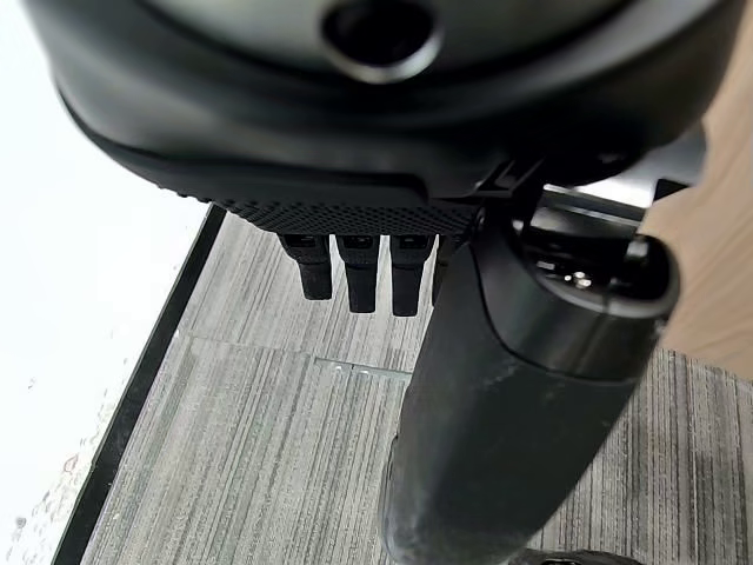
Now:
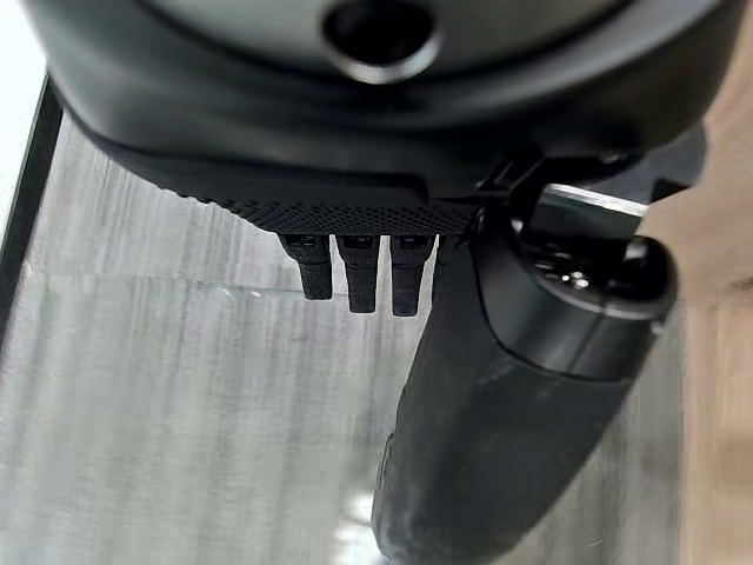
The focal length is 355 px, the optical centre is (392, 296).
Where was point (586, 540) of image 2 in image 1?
out of view
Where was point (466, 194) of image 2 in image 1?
on the gripper
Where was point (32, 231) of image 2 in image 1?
[187, 301]
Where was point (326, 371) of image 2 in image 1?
hidden
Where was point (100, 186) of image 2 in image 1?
[247, 268]
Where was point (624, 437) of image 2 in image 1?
out of view
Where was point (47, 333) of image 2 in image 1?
[182, 391]
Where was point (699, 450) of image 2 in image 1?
out of view
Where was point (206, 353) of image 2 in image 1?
[314, 427]
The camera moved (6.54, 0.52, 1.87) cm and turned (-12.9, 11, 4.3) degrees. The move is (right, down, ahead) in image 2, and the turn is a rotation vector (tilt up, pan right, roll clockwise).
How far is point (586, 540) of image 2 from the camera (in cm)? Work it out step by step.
Same point in image 1: out of view, so can't triangulate
Depth by eye: about 48.9 cm
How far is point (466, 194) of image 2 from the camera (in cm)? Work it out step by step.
Same point in image 1: it moves with the camera, so can't triangulate
Depth by eye: about 6.1 cm
